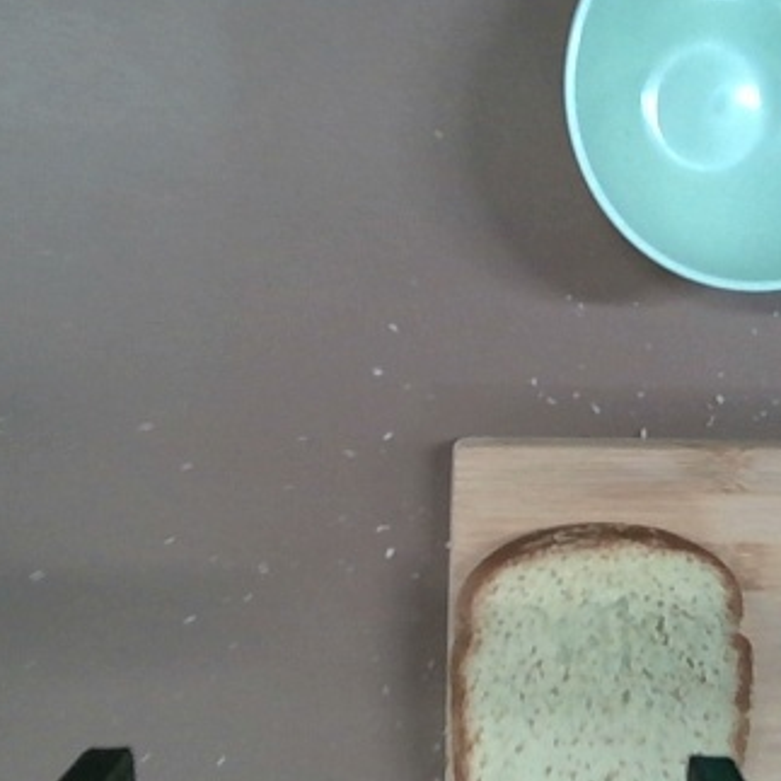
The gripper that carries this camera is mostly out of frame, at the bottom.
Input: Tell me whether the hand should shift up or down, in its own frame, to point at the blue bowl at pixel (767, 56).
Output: up
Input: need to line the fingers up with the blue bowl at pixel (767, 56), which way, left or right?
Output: right
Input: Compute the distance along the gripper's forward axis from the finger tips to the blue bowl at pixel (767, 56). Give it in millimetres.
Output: 160 mm
